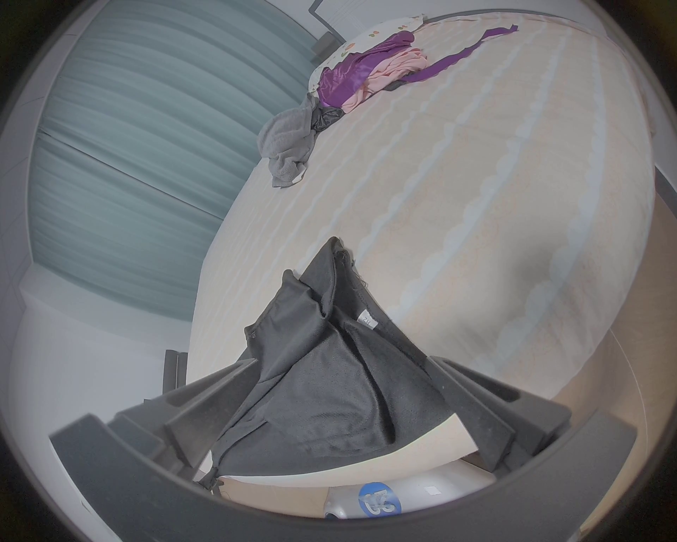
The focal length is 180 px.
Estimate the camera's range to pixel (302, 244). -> 281 mm
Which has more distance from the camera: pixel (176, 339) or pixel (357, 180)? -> pixel (176, 339)
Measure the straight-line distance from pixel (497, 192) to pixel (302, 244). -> 251 mm
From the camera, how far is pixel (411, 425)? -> 95 mm
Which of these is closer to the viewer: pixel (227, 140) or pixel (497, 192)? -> pixel (497, 192)
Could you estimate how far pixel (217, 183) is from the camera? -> 1197 mm
